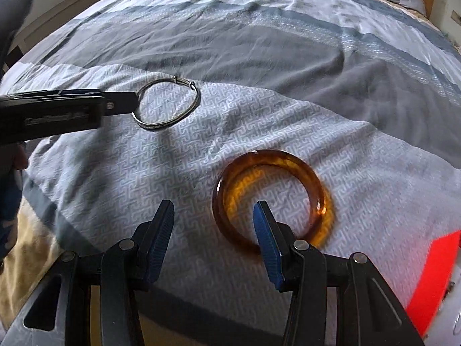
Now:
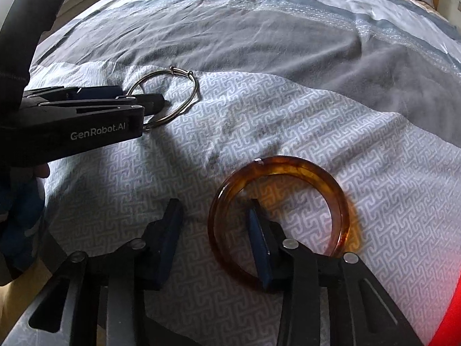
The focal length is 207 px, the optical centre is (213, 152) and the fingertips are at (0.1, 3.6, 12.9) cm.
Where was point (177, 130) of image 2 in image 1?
[184, 130]
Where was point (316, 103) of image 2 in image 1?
[299, 112]
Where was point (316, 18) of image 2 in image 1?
[305, 34]
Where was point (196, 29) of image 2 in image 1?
[198, 43]
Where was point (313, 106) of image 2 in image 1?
[296, 115]
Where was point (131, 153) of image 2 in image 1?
[140, 152]
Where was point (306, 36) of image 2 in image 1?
[295, 52]
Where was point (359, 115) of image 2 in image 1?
[333, 123]
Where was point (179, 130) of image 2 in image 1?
[185, 130]
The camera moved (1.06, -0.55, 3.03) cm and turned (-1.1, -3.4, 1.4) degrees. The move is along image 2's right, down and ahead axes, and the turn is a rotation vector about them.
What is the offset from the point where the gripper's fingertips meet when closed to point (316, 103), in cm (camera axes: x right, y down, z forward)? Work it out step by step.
In image 1: (299, 112)
Lens distortion: too large to triangulate
Depth ≈ 12.5 cm
Right of the camera ≈ 6.9 cm
Down from the camera ≈ -3.3 cm
From the fingertips = (right, down, depth) - fingertips = (6.9, -3.3, 12.5) - (0.1, 3.6, 12.9) = (6.8, -6.9, -0.4) cm
Between the fingers? no
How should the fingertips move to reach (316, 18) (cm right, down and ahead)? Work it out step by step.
In image 1: (305, 34)
Lens distortion: too large to triangulate
Depth ≈ 20.5 cm
Right of the camera ≈ 13.6 cm
Down from the camera ≈ -17.6 cm
From the fingertips = (right, down, depth) - fingertips = (13.6, -17.6, 20.5) - (0.1, 3.6, 12.9) = (13.5, -21.2, 7.6) cm
Between the fingers? no
